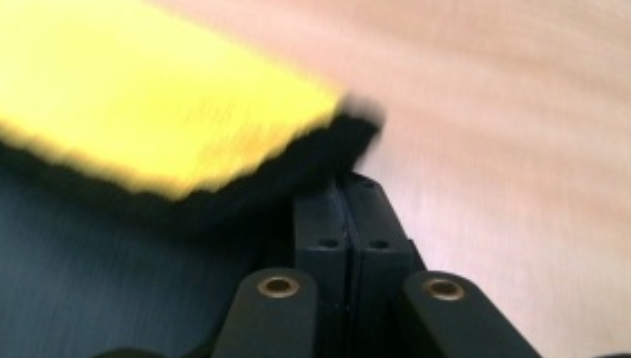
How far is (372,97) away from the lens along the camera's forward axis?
0.432ft

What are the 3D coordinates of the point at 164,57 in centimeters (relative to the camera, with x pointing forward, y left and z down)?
(10.9, 3.4, -2.8)

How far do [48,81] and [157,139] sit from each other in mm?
26

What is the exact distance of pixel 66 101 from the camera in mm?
98

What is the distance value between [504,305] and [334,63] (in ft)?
0.245

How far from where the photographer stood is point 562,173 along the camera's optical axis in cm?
13.4

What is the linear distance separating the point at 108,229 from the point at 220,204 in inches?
0.84

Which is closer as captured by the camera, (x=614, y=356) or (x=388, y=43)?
(x=614, y=356)

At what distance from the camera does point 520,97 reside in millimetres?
143

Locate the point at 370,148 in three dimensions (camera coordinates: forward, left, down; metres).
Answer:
(0.115, -0.013, -0.007)

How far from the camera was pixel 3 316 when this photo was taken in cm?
9.2

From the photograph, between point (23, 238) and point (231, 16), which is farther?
point (231, 16)

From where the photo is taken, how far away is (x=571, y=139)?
0.140 m

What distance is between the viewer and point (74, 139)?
0.311 ft

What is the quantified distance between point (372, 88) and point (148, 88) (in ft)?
0.195

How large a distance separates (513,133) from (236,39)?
79 mm

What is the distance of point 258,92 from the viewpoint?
110 millimetres

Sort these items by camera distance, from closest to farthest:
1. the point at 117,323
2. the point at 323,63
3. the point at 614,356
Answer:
1. the point at 614,356
2. the point at 117,323
3. the point at 323,63

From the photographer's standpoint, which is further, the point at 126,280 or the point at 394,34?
the point at 394,34

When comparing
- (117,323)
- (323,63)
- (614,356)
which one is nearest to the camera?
(614,356)

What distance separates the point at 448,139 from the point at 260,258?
0.066 meters

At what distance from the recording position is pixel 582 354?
113 millimetres

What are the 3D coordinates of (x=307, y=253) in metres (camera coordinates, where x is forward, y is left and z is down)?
(0.076, 0.001, 0.012)
